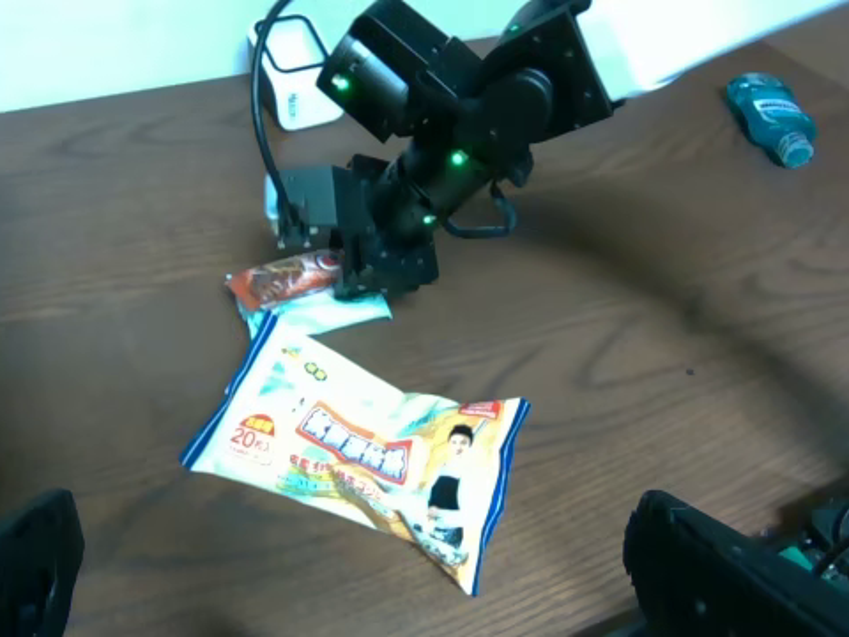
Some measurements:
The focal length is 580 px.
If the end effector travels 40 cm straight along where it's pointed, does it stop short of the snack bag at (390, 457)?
no
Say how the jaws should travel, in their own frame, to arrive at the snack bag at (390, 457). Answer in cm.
2.8 right, then 18.8 down, then 24.4 forward
